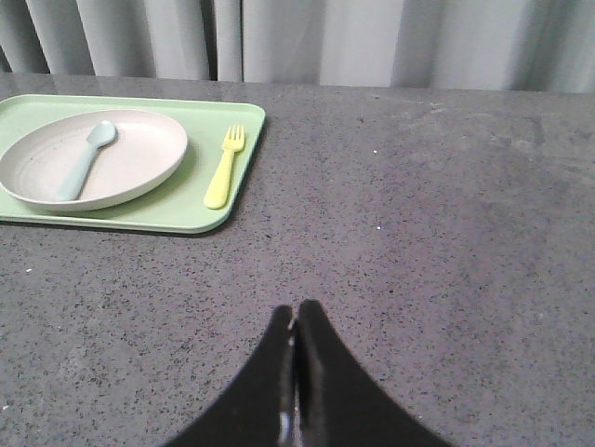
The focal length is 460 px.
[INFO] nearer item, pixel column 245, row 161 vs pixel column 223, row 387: pixel column 223, row 387
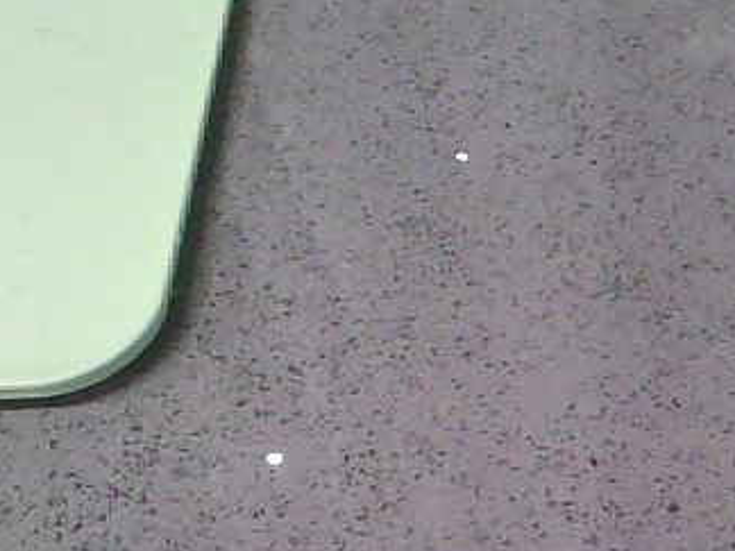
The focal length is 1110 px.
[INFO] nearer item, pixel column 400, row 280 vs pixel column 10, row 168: pixel column 400, row 280
